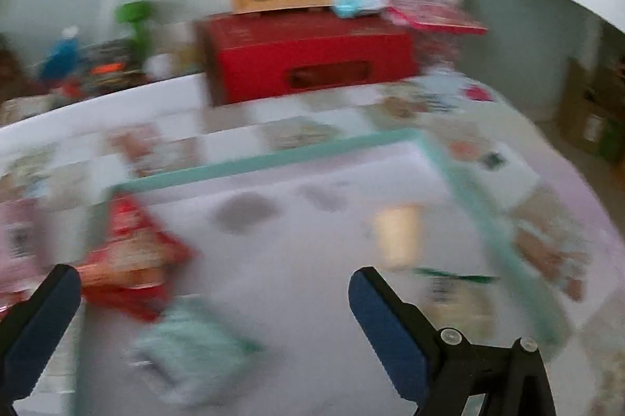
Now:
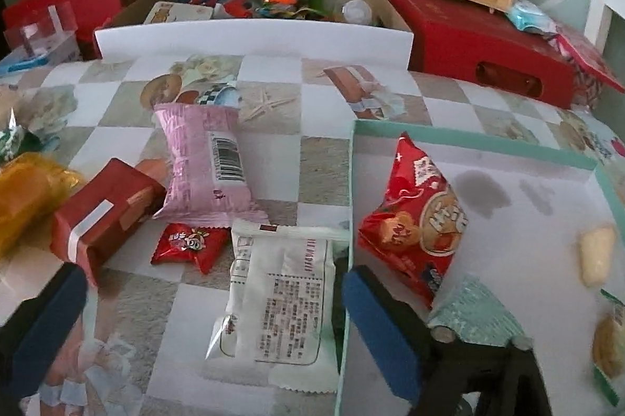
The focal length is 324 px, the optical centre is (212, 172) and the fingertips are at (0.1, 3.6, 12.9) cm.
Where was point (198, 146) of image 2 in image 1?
[2, 237]
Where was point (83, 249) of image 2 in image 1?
out of view
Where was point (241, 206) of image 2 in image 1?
[29, 274]
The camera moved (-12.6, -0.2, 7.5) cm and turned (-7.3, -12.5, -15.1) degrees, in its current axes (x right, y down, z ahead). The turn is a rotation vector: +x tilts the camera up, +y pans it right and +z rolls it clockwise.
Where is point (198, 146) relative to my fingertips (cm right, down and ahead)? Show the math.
In image 1: (2, 237)
Lens distortion: too large to triangulate
Depth ≈ 19.8 cm
Right of the camera = (x - centre x) × depth / focal length = (198 - 212) × 19.8 / 324 = -0.9 cm
Down from the camera = (y - centre y) × depth / focal length = (146 - 172) × 19.8 / 324 = -1.6 cm
Offset = (right, down, depth) - fingertips = (-0.9, -1.6, 19.8) - (0.1, 3.6, 12.9) = (-1.0, -5.2, 6.9) cm
Between the fingers? no
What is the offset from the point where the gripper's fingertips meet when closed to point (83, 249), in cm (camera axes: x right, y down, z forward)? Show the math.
In image 1: out of view, so can't triangulate
Depth ≈ 16.8 cm
Right of the camera ≈ -7.3 cm
Down from the camera ≈ 4.3 cm
Offset = (right, down, depth) - fingertips = (-7.3, 4.3, 16.8) - (0.1, 3.6, 12.9) = (-7.4, 0.7, 3.9) cm
Between the fingers? no
